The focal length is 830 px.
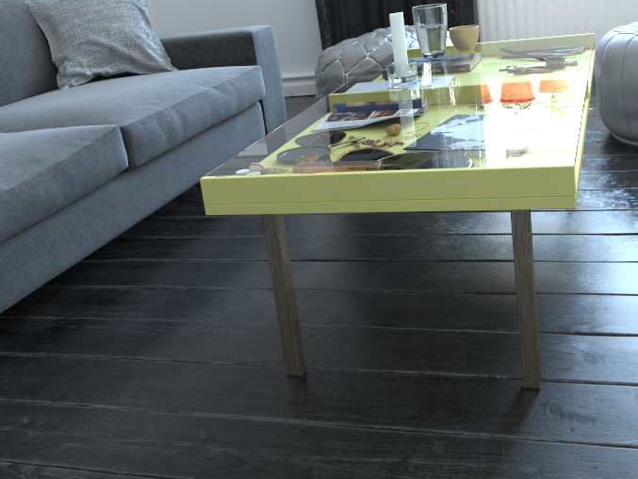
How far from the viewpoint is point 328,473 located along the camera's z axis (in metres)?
1.25

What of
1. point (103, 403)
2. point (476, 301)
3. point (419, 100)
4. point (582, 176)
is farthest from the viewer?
point (419, 100)

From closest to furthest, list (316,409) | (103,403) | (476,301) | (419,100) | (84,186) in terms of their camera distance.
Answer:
(316,409), (103,403), (476,301), (84,186), (419,100)

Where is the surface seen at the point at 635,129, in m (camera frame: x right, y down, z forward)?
(1.01, -0.35, 2.62)

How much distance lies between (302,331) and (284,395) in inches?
9.5

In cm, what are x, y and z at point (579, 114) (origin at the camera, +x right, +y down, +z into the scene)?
(239, -115, 754)

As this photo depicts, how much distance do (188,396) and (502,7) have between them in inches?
118

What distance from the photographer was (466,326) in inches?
64.5

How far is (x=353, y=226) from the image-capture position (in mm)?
2277

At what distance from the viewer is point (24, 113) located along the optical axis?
8.05 feet

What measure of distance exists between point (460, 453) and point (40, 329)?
1059 millimetres

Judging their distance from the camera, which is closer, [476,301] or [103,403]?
[103,403]

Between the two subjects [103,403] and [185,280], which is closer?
[103,403]

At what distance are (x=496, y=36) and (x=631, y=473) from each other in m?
3.14

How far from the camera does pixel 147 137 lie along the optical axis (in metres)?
2.26

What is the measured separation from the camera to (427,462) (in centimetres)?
125

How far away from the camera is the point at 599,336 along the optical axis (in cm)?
153

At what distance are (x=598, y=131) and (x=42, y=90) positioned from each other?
78.4 inches

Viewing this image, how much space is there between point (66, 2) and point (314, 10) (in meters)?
1.53

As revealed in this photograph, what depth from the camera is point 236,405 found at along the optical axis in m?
1.47

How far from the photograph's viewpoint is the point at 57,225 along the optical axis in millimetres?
1967

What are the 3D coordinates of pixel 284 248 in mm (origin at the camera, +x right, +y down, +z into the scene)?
(-61, 15, 1462)

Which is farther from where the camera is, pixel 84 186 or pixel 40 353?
pixel 84 186
